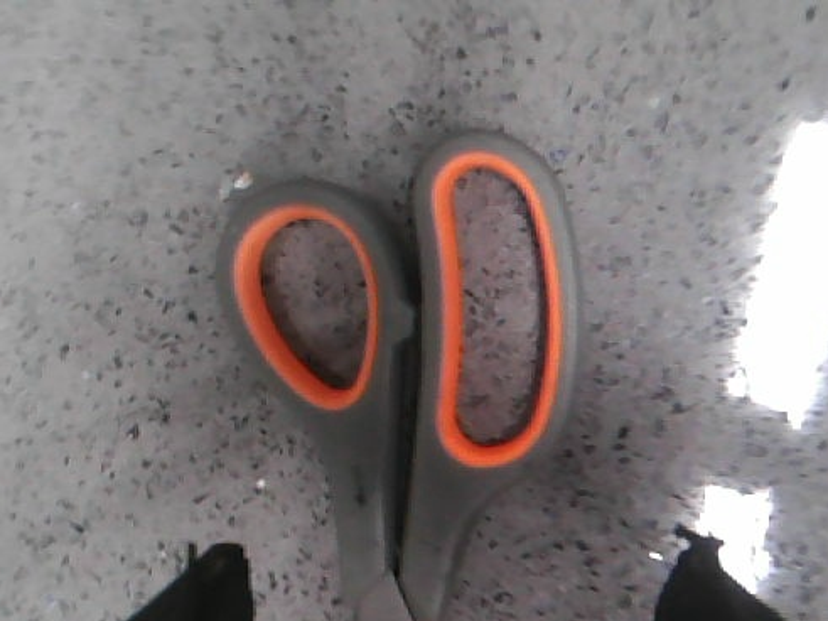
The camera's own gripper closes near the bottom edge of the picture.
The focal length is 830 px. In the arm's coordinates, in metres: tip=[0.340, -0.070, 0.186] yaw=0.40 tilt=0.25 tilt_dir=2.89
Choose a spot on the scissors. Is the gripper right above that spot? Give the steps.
Scissors: at (412, 480)
Going straight down, the gripper lands at: (509, 469)
Offset right in the picture ≈ -0.021 m
Offset up in the picture ≈ -0.005 m
Picture right, in the arm's axes = (cos(yaw), sin(yaw)) = (cos(0.40), sin(0.40)) = (0.921, 0.389)
Picture up, in the arm's axes = (-sin(yaw), cos(yaw)) = (-0.389, 0.921)
Move = offset right × picture right + offset up × picture up = -0.021 × (0.921, 0.389) + (-0.005) × (-0.389, 0.921) = (-0.017, -0.013) m
Goal = tip + move = (0.340, -0.070) + (-0.017, -0.013) = (0.323, -0.083) m
Distance to move = √((-0.017)² + (-0.013)²) = 0.021 m
Lined up (within 0.02 m)? 0.021 ≥ 0.02, so no
